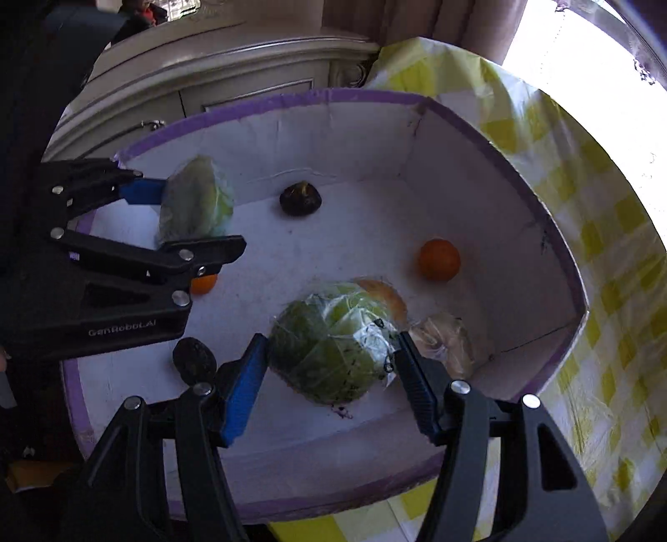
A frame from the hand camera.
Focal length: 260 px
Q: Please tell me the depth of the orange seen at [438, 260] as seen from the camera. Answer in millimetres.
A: 216mm
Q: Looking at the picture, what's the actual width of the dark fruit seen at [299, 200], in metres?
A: 0.040m
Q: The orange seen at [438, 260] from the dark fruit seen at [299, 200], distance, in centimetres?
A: 14.4cm
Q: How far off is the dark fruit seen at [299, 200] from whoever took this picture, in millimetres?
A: 246mm
